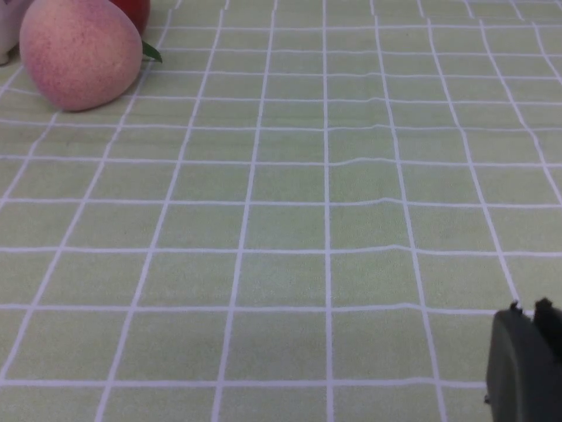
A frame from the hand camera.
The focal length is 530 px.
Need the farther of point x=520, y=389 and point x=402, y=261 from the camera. The farther one is point x=402, y=261.
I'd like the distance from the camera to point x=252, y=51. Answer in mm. 459 millimeters.
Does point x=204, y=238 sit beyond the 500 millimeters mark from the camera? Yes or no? No.
